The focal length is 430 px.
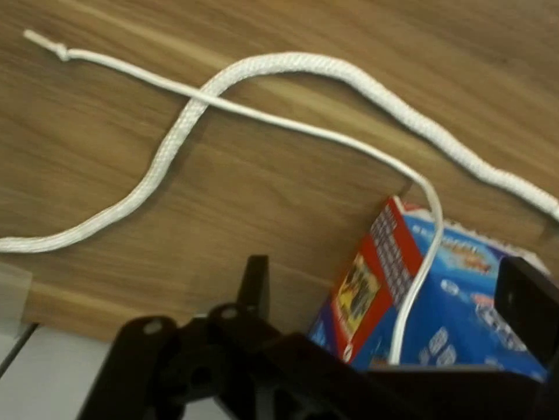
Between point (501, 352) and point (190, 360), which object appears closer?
point (190, 360)

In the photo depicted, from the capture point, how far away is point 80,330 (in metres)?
0.47

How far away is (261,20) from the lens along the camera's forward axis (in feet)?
1.06

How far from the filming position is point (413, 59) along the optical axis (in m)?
0.33

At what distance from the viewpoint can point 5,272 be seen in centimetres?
43.4

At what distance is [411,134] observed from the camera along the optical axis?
362 millimetres

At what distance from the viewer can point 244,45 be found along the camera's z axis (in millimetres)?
333

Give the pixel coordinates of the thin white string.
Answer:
(279,120)

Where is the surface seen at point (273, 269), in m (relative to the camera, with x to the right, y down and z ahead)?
(-0.006, 0.060, 0.432)

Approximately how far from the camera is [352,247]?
1.371 ft

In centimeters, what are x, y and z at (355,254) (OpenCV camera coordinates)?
(7.6, 4.4, 42.1)

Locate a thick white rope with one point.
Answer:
(296, 62)

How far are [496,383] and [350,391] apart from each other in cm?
3.5

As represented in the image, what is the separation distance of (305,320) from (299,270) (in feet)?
0.22

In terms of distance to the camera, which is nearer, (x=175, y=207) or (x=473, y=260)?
(x=473, y=260)

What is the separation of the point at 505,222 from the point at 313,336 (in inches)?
8.73

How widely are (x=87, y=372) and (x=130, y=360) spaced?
42.5 centimetres

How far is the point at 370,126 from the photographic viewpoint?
360 millimetres

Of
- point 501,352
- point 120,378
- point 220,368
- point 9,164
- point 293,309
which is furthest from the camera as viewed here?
point 293,309
